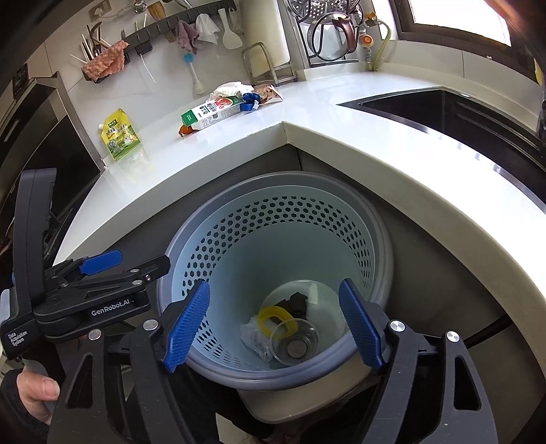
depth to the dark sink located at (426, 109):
32.9 cm.
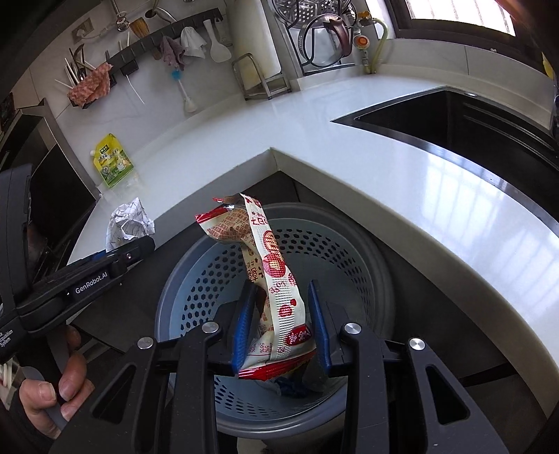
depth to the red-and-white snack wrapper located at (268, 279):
10.4 cm.
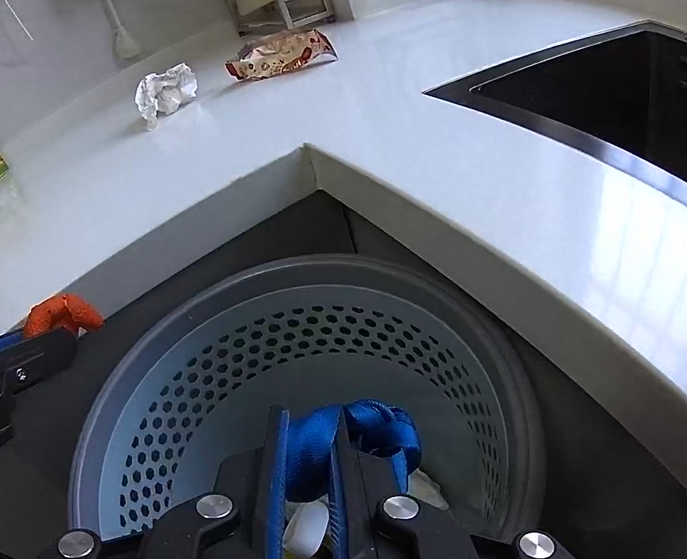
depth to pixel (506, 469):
18.5 cm.
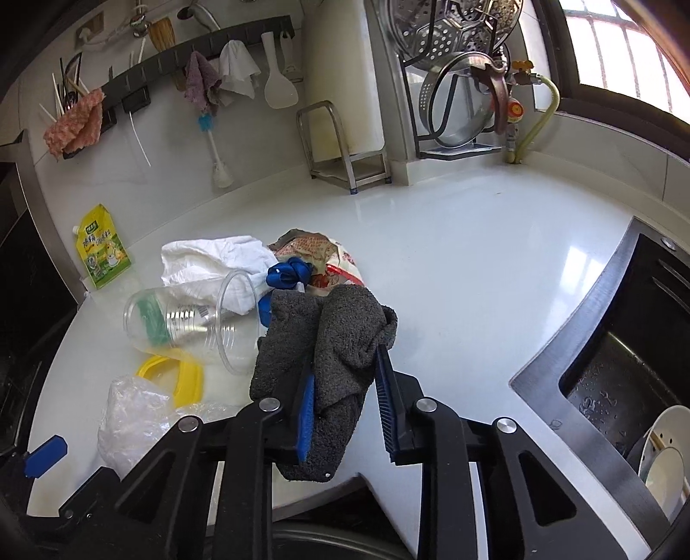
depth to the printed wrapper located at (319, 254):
22.0 cm.
